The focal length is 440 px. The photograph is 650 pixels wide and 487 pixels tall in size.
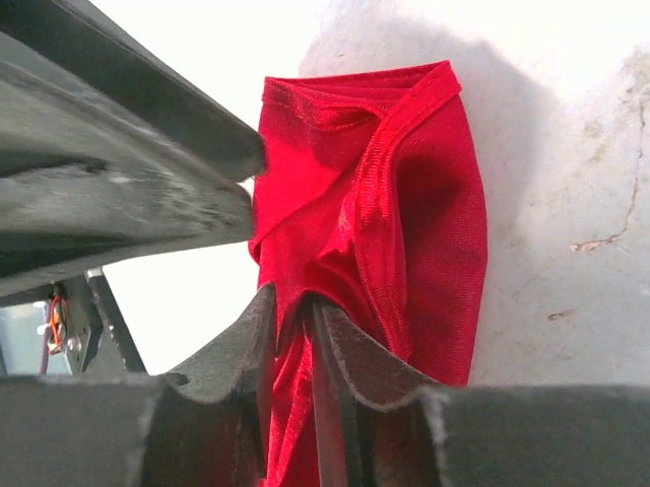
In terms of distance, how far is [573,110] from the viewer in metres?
0.099

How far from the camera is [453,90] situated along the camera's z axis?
109mm

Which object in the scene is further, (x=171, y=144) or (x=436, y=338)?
(x=436, y=338)

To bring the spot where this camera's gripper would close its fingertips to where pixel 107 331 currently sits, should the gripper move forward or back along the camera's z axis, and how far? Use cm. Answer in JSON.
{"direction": "forward", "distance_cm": 17.4}

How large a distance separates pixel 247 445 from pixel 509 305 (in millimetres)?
79

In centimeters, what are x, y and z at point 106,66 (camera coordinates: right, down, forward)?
(-5.2, -4.2, 10.1)

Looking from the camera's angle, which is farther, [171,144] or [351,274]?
[351,274]

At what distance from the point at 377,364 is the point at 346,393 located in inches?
0.84

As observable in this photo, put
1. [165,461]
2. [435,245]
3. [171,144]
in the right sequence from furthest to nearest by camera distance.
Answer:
[435,245], [171,144], [165,461]

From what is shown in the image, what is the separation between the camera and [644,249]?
0.304ft

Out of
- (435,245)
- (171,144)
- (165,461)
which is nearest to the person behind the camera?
(165,461)

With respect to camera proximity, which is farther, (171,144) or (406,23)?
(406,23)

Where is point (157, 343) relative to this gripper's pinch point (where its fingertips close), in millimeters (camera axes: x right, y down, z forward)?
(-92, 45, 115)

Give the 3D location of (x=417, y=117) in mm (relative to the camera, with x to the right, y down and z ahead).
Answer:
(22, -30, 105)

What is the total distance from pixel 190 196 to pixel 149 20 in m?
0.187

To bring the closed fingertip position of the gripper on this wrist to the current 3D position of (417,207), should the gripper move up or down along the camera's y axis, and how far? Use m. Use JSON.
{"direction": "up", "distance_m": 0.026}

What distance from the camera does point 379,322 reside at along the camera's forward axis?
115 mm

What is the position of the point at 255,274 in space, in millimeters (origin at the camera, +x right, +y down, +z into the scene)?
(-30, 13, 187)

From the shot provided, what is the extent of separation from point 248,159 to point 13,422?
9.7 centimetres

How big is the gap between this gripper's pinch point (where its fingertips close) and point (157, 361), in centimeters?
16.1

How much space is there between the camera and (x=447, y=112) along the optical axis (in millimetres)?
109

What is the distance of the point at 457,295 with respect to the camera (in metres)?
0.116

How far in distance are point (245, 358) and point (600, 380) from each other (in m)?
0.079

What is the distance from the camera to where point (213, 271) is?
0.688 ft

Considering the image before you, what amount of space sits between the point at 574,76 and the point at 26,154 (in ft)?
0.387

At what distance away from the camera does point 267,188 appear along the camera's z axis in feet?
0.480

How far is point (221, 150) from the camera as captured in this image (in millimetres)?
115
